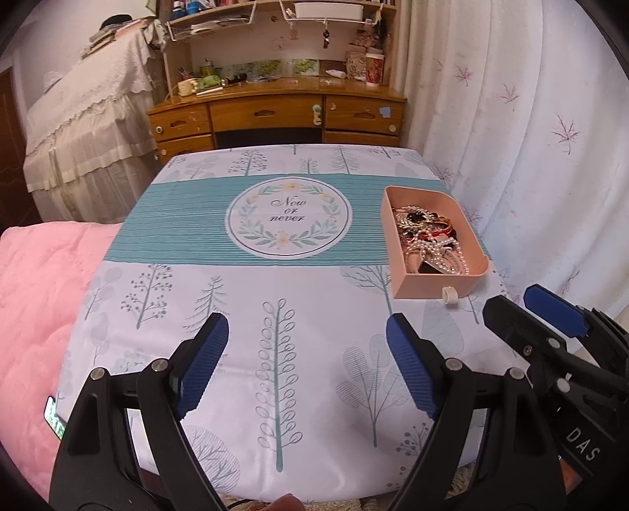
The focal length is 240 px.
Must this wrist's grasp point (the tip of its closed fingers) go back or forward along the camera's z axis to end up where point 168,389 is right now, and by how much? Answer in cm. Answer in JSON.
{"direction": "back", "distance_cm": 7.0}

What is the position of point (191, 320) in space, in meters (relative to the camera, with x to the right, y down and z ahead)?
(-0.142, 0.089, 0.261)

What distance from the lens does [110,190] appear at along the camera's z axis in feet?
3.432

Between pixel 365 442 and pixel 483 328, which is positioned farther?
pixel 483 328

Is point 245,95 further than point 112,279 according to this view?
Yes

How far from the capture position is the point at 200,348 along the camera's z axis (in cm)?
8.0

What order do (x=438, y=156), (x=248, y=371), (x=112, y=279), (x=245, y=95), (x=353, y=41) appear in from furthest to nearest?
(x=353, y=41) > (x=245, y=95) > (x=438, y=156) > (x=112, y=279) > (x=248, y=371)

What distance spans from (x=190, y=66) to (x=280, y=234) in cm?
150.7

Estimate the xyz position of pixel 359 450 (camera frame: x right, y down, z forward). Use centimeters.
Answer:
(4.9, 19.4, 16.5)

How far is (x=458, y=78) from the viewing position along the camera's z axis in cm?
48.1

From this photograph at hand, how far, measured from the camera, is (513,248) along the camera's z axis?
37.0 centimetres

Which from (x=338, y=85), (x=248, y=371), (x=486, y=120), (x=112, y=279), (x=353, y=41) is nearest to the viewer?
(x=248, y=371)

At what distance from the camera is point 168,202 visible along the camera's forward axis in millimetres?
425

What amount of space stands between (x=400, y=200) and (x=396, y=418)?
327 mm

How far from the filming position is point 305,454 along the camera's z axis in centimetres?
16.4

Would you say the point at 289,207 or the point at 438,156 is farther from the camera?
the point at 438,156

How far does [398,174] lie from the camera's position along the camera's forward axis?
0.488 meters

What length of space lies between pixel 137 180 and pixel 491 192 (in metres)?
1.512

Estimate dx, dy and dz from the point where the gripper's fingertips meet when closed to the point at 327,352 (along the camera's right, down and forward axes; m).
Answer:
(0.021, 0.078, 0.110)

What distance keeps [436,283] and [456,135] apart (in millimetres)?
592

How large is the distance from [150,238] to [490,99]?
783mm

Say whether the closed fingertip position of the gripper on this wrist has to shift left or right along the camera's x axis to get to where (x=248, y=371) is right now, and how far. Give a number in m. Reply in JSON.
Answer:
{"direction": "left", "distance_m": 0.062}

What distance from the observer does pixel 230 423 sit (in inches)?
7.19

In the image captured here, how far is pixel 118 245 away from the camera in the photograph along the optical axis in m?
0.345

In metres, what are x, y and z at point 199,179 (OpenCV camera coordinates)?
(-0.237, -0.148, 0.478)

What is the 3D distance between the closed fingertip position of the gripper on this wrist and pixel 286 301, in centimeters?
15.7

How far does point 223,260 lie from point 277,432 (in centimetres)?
23.4
